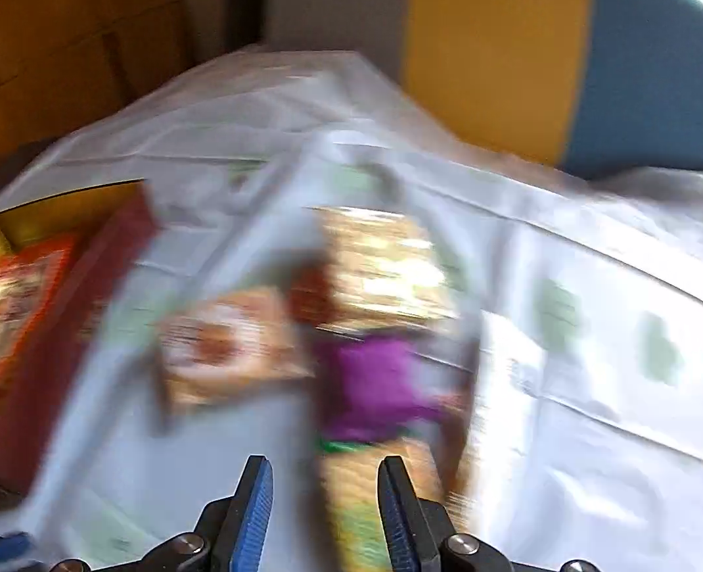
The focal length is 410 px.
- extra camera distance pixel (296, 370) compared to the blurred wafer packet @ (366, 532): 7 cm
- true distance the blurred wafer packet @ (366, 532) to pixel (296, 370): 10 cm
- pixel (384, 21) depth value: 77 cm
